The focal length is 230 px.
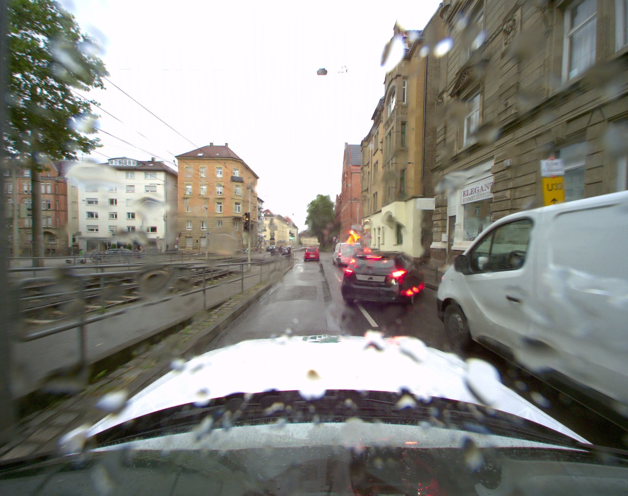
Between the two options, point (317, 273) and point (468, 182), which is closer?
point (468, 182)

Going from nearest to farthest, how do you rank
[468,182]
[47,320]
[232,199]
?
1. [47,320]
2. [468,182]
3. [232,199]

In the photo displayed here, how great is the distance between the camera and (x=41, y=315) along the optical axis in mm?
5694

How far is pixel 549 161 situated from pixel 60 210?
238ft

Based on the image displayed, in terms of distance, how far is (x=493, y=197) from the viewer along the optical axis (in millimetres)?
8604

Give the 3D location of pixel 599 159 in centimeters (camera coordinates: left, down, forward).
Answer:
(-661, -201, 552)

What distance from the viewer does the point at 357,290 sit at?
18.9 ft

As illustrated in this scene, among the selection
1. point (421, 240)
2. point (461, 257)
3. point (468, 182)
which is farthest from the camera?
point (421, 240)

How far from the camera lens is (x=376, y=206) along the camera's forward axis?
88.3ft

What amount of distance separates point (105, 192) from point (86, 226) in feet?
26.7

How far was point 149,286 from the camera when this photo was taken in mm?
9678

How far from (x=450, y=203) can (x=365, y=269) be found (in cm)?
897

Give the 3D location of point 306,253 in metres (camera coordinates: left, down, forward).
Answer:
(1.25, 0.73, 25.18)

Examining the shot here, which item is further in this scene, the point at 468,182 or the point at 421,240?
the point at 421,240

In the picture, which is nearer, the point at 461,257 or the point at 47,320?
the point at 461,257

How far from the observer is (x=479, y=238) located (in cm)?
298

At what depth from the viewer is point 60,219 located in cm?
4835

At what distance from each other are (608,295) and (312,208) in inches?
3133

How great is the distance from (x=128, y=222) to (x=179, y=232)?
1081cm

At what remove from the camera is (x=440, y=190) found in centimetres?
1245

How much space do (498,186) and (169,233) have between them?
57.2 metres

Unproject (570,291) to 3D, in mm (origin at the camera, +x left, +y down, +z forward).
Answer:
(-2007, 355, 1872)

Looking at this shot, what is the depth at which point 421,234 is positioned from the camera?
53.3ft
